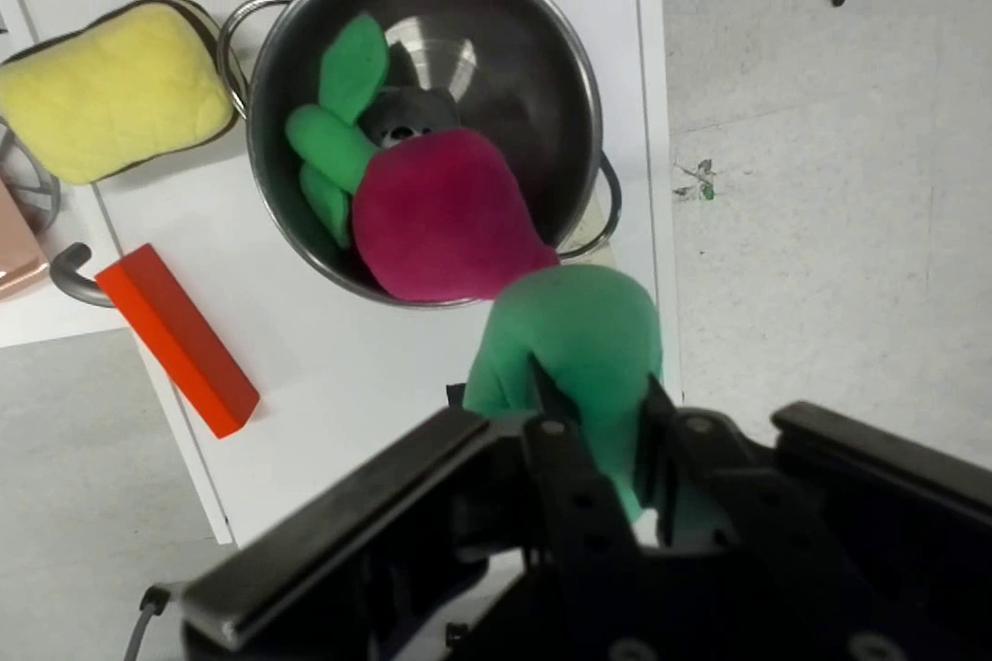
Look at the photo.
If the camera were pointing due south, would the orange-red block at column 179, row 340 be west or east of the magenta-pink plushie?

East.

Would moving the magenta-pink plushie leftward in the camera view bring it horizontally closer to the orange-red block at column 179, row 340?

Yes.

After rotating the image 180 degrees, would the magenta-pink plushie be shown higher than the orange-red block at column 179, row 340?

No.

